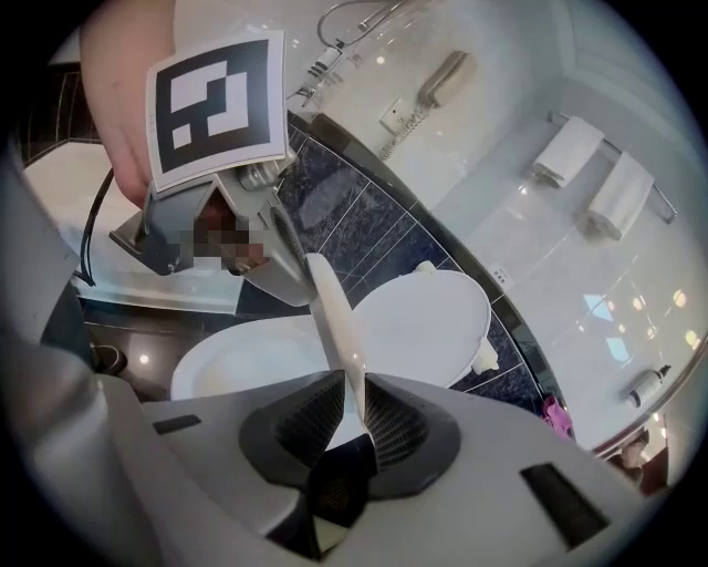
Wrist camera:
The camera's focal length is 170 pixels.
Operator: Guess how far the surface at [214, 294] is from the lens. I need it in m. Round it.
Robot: 0.62 m from the camera.
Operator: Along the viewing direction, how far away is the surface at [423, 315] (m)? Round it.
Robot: It's about 0.45 m away.
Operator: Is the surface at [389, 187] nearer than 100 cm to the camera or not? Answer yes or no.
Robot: yes
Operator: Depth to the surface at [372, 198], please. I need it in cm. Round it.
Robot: It's about 53 cm away.
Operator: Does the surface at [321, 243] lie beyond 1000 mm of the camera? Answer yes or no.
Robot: no
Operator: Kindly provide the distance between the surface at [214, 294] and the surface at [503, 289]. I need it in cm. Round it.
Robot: Looks like 114 cm.
